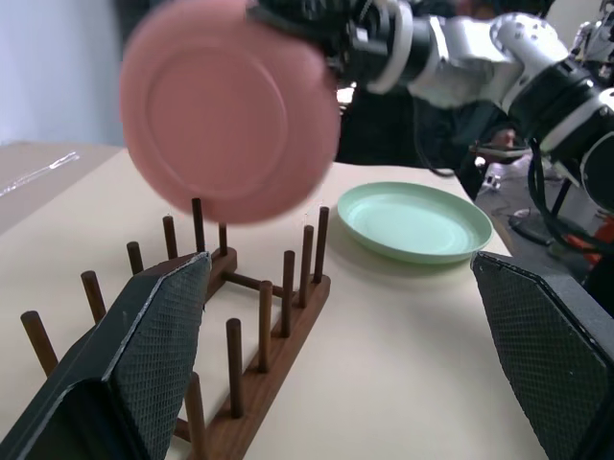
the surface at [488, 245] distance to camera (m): 0.46
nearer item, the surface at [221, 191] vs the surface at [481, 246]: surface at [221, 191]
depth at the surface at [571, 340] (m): 0.07
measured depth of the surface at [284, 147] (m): 0.28
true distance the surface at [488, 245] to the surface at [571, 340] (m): 0.43
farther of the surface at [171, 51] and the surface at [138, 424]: surface at [171, 51]
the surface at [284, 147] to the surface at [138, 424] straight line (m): 0.24
